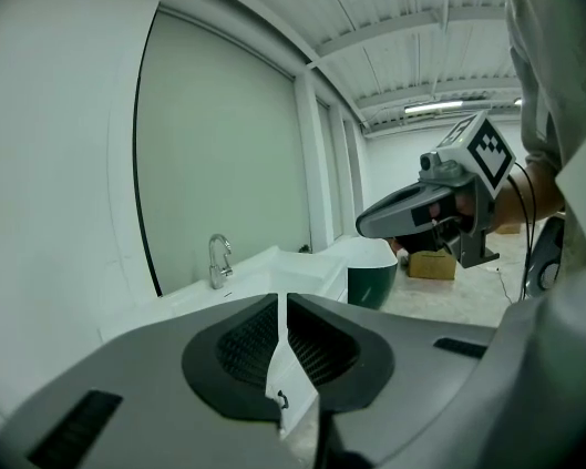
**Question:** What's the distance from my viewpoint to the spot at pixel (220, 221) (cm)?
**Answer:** 92.7 cm

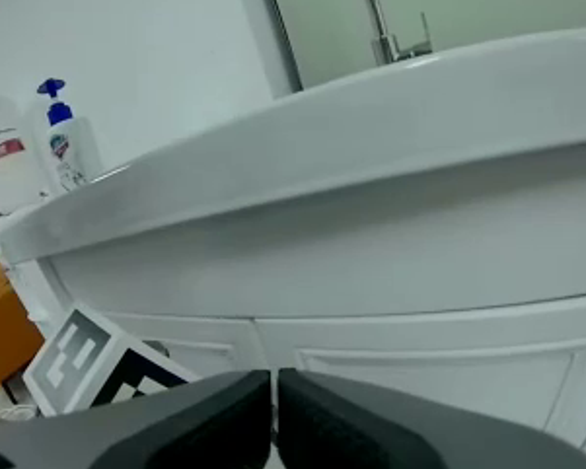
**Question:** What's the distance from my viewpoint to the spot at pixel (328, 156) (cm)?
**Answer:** 12.6 cm

